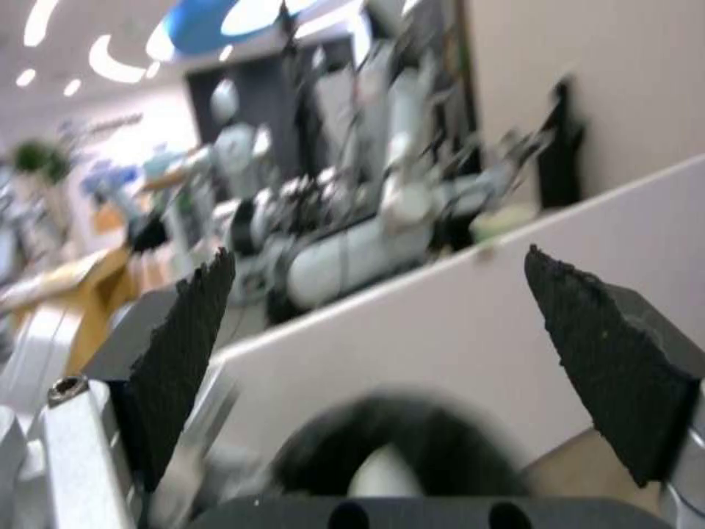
Q: Which object lies further away from the lens, pixel (576, 46) or pixel (441, 49)?
[a] pixel (441, 49)
[b] pixel (576, 46)
A: [a] pixel (441, 49)
Q: Which object lies further away from the lens, pixel (369, 65) or pixel (51, 31)?
[a] pixel (369, 65)
[b] pixel (51, 31)
A: [b] pixel (51, 31)
Q: Which object lies further away from the lens, pixel (382, 477) or pixel (556, 90)?
[a] pixel (382, 477)
[b] pixel (556, 90)
A: [b] pixel (556, 90)
Q: Is pixel (216, 155) less than 3.8 feet out from the lens?
[a] Yes
[b] No
A: [b] No
Q: Please determine how far apart pixel (51, 31) and pixel (441, 49) are.
[a] 21.3 feet
[b] 15.1 feet
A: [b] 15.1 feet
